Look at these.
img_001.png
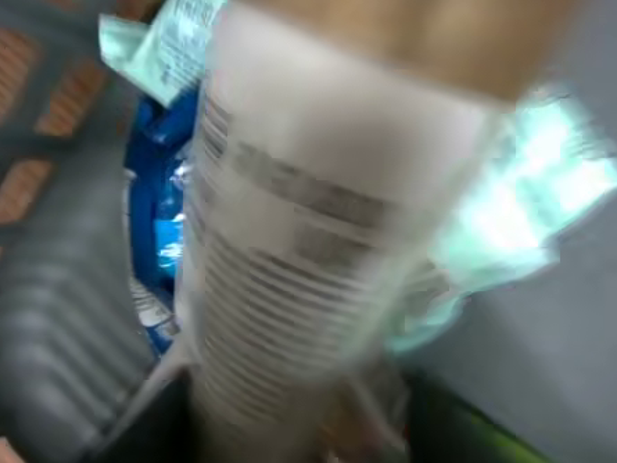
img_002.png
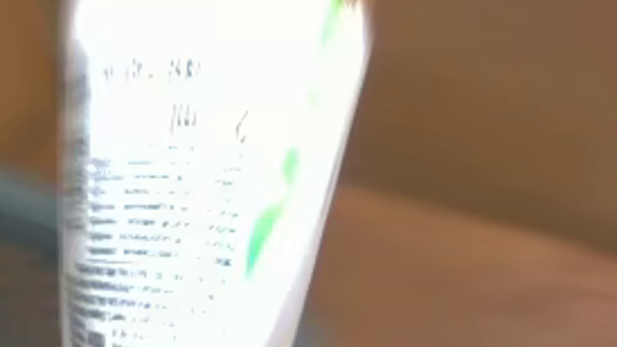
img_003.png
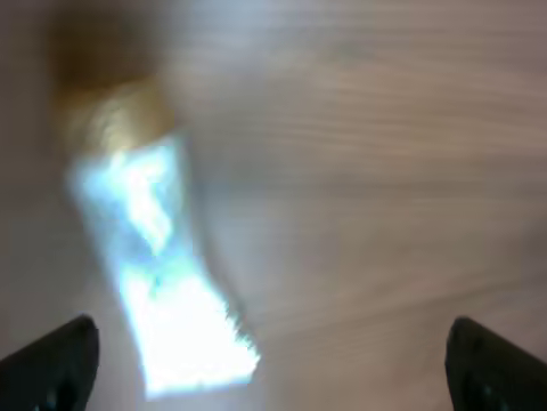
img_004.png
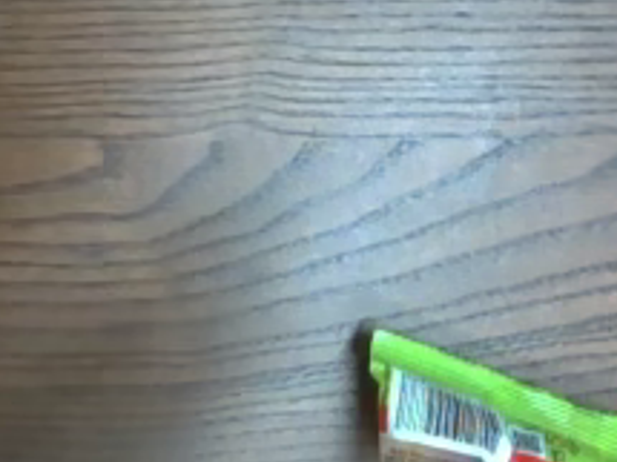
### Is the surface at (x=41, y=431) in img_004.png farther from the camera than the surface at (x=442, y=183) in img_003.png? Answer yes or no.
yes

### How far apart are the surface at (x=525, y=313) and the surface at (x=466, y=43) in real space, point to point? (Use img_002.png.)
22.3 cm

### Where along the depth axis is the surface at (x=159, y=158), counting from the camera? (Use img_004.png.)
30.9 cm

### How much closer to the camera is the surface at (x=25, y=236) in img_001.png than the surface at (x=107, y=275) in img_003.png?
7.0 cm

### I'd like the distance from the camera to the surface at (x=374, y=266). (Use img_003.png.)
27.6 cm

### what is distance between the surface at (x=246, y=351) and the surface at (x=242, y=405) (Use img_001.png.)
1.0 cm

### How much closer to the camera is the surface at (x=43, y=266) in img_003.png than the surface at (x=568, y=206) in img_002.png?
47.2 cm

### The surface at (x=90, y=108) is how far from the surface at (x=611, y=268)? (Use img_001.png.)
15.5 cm

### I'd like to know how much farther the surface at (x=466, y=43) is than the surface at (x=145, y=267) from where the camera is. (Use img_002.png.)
51.5 cm

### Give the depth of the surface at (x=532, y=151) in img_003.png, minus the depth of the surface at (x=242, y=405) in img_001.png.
19.4 cm

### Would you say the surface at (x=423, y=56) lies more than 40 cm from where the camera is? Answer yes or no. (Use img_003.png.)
no

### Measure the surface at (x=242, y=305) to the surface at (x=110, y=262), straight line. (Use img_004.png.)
4.7 cm

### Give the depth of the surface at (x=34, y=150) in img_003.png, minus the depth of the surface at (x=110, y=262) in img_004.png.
-12.9 cm

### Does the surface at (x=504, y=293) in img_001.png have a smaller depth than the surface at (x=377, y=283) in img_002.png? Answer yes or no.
yes

